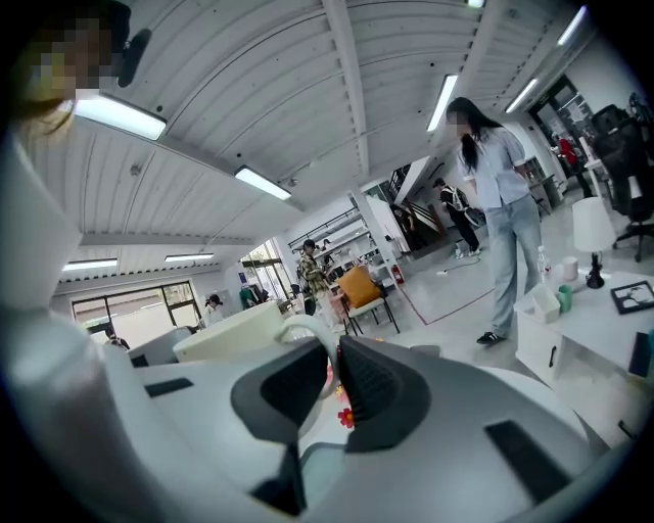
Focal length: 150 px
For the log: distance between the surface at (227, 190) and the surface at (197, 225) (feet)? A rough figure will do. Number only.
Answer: 4
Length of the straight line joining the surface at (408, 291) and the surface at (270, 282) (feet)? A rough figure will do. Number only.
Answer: 15
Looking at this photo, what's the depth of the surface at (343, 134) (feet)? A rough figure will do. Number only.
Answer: 7
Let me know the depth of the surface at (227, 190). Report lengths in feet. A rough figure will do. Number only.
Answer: 7
